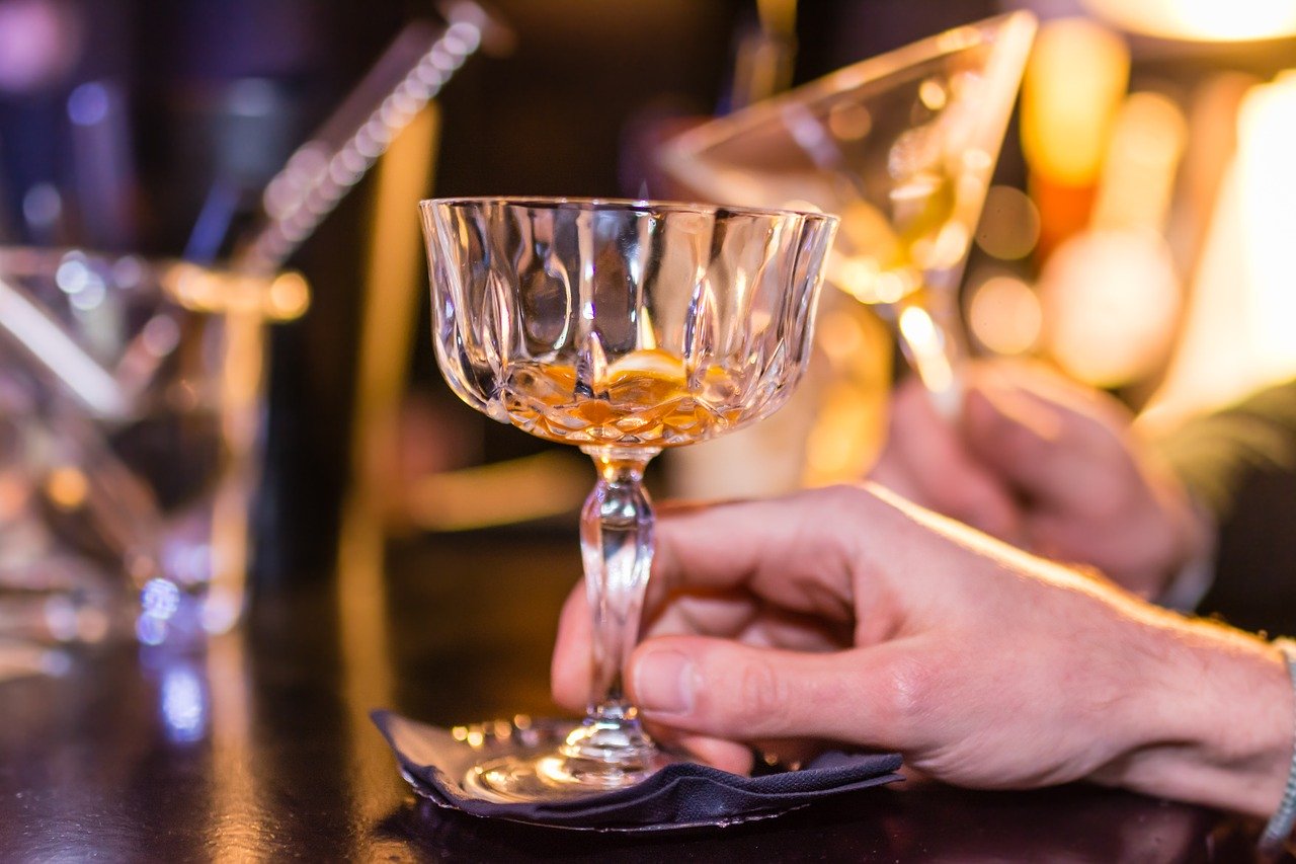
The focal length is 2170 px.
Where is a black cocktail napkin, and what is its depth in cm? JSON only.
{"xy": [628, 804], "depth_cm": 46.0}
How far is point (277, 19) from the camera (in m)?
0.846
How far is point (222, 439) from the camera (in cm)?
73.1
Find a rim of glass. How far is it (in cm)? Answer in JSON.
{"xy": [621, 207], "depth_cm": 45.7}
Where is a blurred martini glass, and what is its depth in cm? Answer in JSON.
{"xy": [882, 171], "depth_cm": 73.6}
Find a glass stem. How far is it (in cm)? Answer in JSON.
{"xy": [616, 608], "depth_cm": 50.3}
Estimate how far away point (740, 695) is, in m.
0.482
